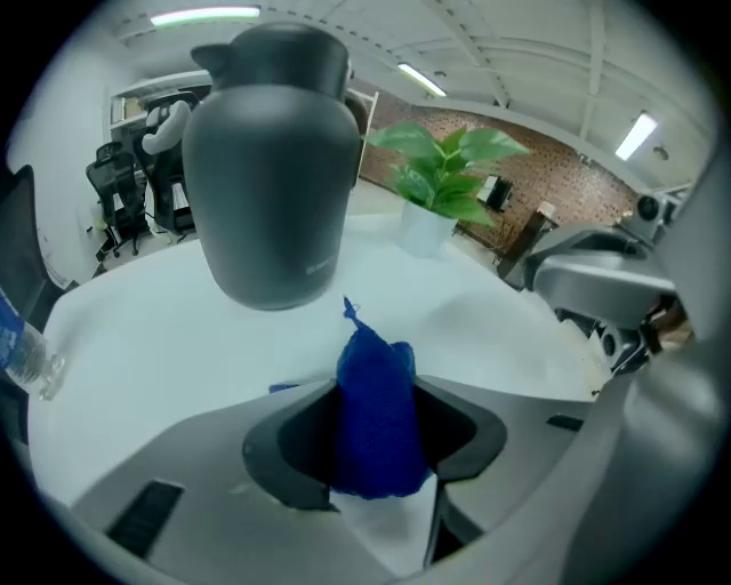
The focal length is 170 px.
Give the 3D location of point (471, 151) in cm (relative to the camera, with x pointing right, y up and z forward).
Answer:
(12.0, 16.2, 14.9)

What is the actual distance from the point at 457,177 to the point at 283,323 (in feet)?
0.98

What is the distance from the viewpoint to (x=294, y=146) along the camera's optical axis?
0.07 meters

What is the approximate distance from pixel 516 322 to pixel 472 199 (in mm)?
203

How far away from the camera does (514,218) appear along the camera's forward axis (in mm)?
2507

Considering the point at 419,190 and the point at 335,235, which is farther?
the point at 419,190

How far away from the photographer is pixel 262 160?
0.07 metres

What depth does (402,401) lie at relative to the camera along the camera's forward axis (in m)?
0.09

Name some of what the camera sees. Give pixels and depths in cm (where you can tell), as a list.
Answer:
- blue cloth (376, 413): 8.2 cm
- white table (150, 333)

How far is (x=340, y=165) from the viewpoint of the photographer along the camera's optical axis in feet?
0.34

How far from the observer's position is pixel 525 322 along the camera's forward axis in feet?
0.73

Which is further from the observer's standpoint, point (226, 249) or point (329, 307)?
point (329, 307)

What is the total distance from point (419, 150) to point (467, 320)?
203mm

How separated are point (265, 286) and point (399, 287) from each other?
0.502ft

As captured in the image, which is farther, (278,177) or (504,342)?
(504,342)

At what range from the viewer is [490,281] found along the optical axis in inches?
11.48

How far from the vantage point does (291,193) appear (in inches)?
3.63

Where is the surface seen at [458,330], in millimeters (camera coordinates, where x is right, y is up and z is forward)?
(106, -47, 185)
